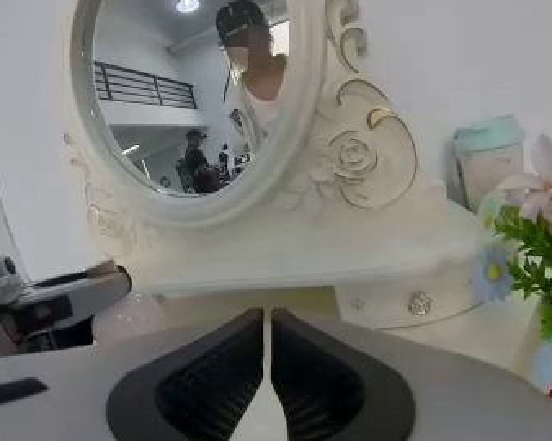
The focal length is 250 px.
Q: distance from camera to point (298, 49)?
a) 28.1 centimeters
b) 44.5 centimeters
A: a) 28.1 centimeters
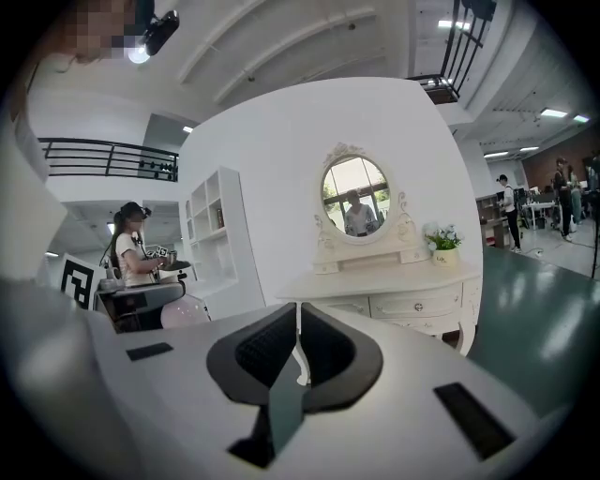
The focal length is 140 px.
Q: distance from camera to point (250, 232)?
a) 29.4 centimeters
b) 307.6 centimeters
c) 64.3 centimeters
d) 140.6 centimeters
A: d) 140.6 centimeters
